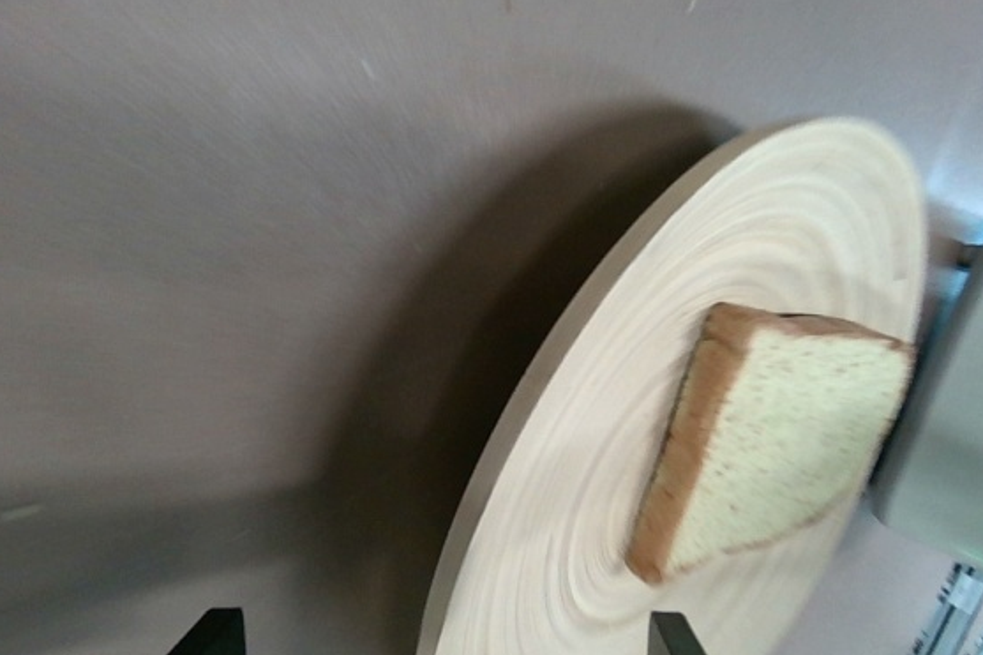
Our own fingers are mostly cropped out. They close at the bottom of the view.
Operator: After going 7 cm forward, am I still short of the plate near 798,218?
A) No
B) Yes
Robot: B
Operator: Distance and direction, both horizontal and vertical, from the gripper's aim to the plate near 798,218?
A) right by 12.1 cm / up by 11.7 cm
B) left by 12.1 cm / down by 11.7 cm
C) right by 12.1 cm / down by 11.7 cm
D) left by 12.1 cm / up by 11.7 cm
Robot: A
